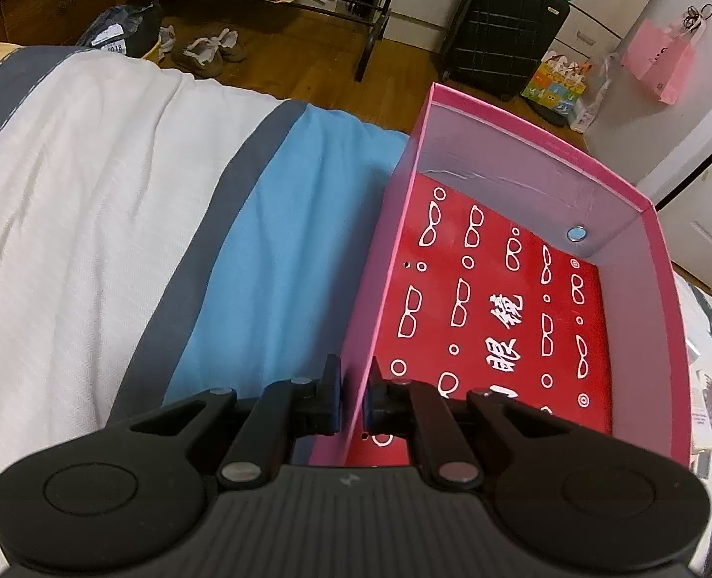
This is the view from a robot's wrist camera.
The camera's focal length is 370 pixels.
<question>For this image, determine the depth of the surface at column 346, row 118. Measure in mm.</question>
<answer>325 mm</answer>
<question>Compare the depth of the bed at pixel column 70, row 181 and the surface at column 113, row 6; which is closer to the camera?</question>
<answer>The bed at pixel column 70, row 181</answer>
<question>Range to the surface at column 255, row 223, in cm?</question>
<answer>24.8 cm</answer>
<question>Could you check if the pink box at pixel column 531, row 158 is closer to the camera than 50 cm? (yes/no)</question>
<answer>Yes</answer>
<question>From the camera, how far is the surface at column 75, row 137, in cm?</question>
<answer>23.9 cm</answer>
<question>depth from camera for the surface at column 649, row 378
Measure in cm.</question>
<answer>18.5 cm</answer>
